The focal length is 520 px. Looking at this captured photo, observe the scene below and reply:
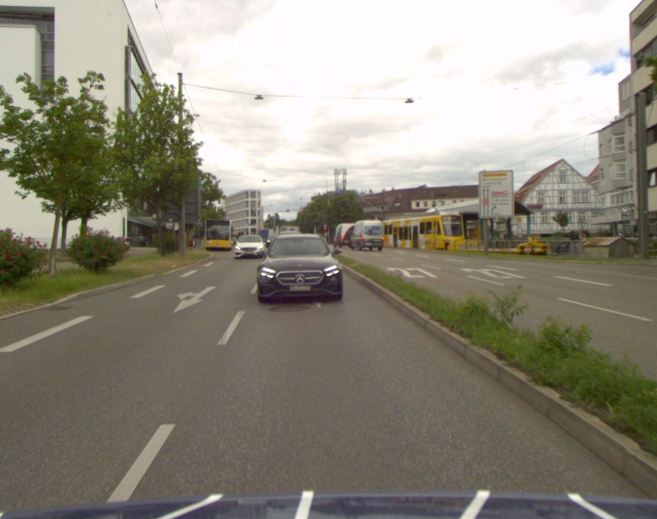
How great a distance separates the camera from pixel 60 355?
293 inches

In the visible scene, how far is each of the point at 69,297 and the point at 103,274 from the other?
17.7 ft

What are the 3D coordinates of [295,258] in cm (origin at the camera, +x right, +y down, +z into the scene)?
(-92, -6, 1365)

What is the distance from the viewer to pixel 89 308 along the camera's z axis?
12.0 metres

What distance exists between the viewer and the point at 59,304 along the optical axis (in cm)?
1216

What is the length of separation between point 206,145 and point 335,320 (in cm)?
2241

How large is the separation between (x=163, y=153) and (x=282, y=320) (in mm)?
19529

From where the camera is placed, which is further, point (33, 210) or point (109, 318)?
point (33, 210)

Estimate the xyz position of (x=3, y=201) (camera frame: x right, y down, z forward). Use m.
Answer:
(-29.63, -5.31, 45.64)

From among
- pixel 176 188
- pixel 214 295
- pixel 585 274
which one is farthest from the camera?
pixel 176 188

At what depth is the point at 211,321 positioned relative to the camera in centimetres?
984

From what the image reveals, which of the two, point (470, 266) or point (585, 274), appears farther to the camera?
point (470, 266)

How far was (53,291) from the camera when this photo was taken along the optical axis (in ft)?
44.9

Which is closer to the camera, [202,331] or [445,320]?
[445,320]

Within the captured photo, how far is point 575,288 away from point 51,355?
43.2ft

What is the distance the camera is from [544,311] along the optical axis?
10.6 metres

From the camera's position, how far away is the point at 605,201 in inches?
2494

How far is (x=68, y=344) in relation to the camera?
817cm

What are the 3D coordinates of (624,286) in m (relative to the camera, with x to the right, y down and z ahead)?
(8.54, 0.76, 15.57)

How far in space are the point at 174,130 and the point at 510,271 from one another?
18.2 m

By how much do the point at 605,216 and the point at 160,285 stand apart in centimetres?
5608

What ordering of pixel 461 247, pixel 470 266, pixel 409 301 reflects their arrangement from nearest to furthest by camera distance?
pixel 409 301 < pixel 470 266 < pixel 461 247

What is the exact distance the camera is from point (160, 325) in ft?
31.4
